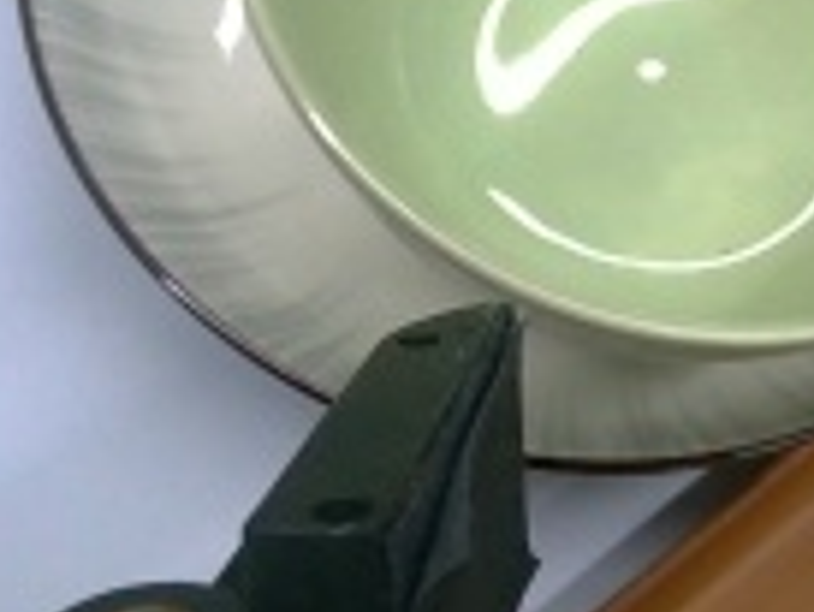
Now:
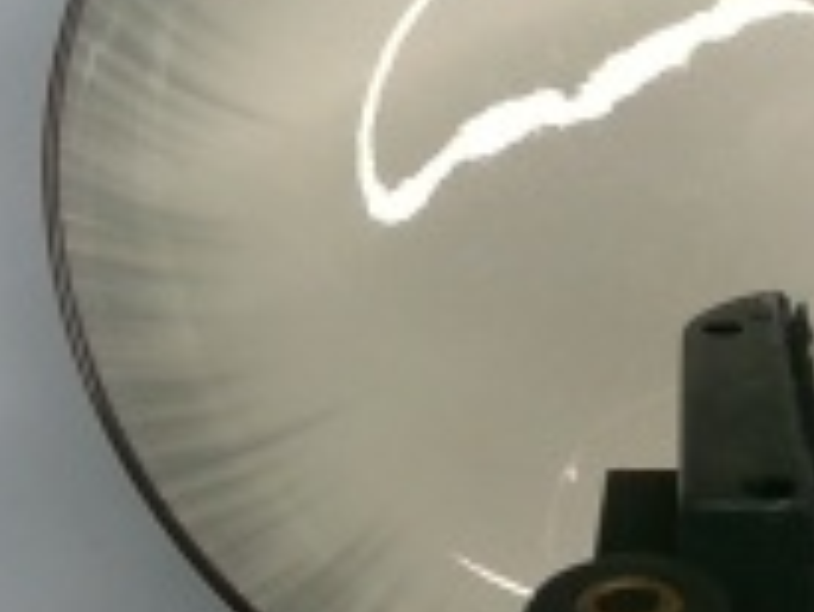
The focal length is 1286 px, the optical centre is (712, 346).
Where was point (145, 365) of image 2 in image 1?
[121, 141]
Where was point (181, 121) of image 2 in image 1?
out of view
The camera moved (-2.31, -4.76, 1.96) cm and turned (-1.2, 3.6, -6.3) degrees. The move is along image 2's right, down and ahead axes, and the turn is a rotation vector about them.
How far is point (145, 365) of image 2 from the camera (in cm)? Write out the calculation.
Match in image 1: (121, 141)
Lens distortion: small
Without the rotation = (121, 141) rotated by (1.2, -3.6, 6.3) degrees = (46, 36)
Parallax in y = 36 - 365 = -329 px
Pixels from centre = 36 - 346 = -310 px
Depth = (focal length * move down - pixels from centre * move ahead) / parallax = (1286 * (-4.76) - (-310) * 1.96) / (-329) = (-6121.36 - (-607.6)) / (-329) = -5513.76 / (-329) = 16.8 cm
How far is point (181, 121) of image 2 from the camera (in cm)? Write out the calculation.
Match in image 1: out of view, so can't triangulate
Estimated depth ~ 18.2 cm
